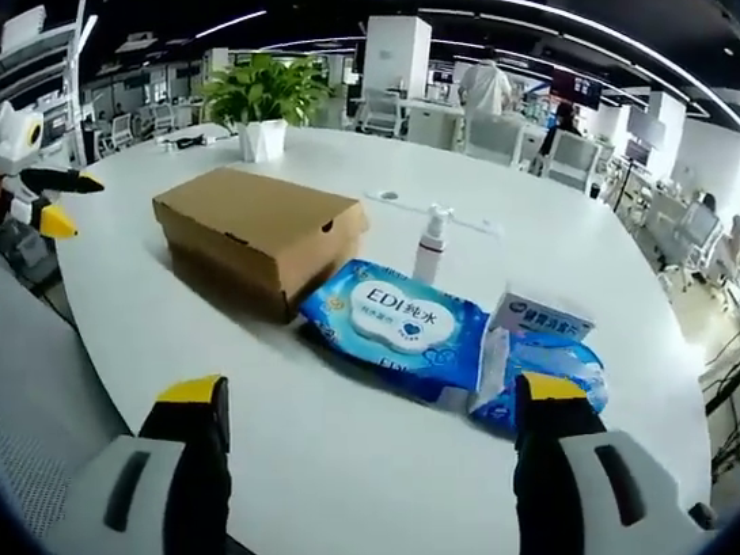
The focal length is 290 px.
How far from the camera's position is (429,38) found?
4.244 meters

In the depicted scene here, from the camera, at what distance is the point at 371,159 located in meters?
0.826

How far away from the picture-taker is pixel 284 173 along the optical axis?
692mm

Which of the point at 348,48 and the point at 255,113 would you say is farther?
the point at 348,48

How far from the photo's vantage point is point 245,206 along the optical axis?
12.93 inches

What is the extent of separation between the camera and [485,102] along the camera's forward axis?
2085 mm

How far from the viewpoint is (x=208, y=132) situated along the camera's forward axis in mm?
1177

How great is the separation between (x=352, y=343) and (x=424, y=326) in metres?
0.072

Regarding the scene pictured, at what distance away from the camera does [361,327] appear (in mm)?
269

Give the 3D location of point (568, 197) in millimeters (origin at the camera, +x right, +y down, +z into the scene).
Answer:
(659, -252, 757)

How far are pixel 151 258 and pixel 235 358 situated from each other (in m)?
0.273

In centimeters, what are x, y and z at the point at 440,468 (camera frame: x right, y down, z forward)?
(5.8, 16.2, 19.6)

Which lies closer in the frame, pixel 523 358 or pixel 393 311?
pixel 523 358

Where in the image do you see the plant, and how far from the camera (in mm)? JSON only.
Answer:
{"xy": [265, 97], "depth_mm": 615}

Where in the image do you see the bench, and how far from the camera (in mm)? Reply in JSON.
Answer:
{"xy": [342, 478], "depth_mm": 187}

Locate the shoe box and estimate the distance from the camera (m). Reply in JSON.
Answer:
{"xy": [258, 236], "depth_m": 0.277}

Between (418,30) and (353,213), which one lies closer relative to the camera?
(353,213)

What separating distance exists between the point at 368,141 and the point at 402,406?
1.003 metres

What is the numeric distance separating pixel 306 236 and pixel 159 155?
112.5 cm

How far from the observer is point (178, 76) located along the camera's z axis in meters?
4.323
